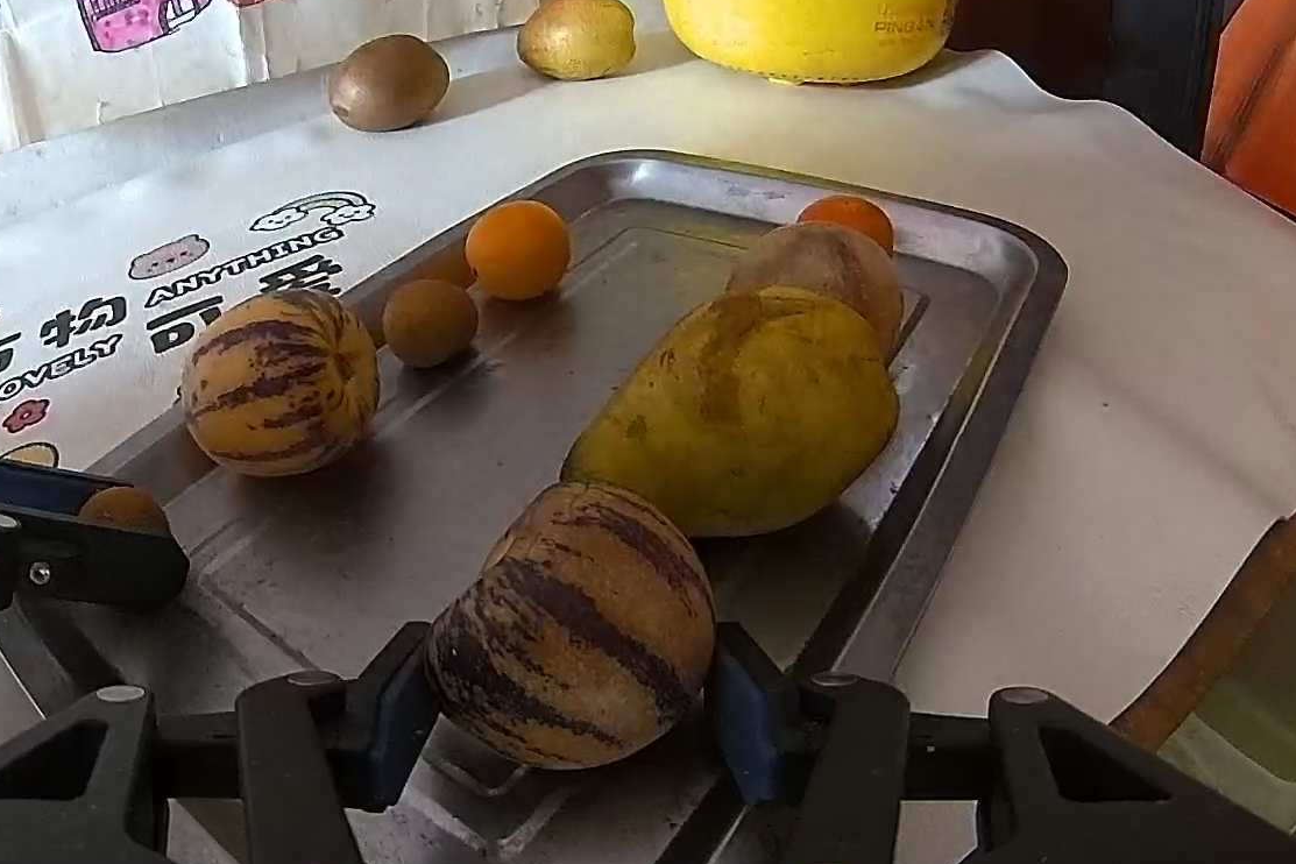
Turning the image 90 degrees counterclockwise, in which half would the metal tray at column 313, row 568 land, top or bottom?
bottom
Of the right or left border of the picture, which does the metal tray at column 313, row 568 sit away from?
right
